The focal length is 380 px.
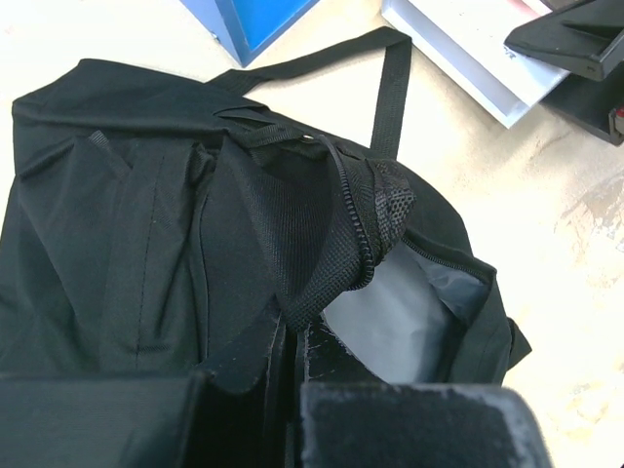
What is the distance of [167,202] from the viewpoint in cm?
29.7

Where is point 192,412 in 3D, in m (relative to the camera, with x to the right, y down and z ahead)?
(-0.013, 0.018, 0.038)

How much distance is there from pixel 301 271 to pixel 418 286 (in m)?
0.215

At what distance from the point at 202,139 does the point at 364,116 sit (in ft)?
0.472

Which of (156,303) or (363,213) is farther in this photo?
(156,303)

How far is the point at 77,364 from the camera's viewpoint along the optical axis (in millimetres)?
287

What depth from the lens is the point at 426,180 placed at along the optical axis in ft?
1.125

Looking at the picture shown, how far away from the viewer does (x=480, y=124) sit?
344 millimetres

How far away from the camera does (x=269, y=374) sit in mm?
76

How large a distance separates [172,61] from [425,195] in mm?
256

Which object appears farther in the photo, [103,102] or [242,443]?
[103,102]

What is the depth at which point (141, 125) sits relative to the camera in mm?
299

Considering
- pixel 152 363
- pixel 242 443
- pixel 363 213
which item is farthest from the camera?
pixel 152 363

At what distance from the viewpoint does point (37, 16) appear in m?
0.343

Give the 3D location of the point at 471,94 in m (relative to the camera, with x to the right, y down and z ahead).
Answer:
(0.134, -0.125, 0.330)

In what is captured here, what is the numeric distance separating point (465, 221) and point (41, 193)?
1.176 feet

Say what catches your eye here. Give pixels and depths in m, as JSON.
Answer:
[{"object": "bag strap", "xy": [392, 89], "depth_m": 0.344}]

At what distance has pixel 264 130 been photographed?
29.0 cm
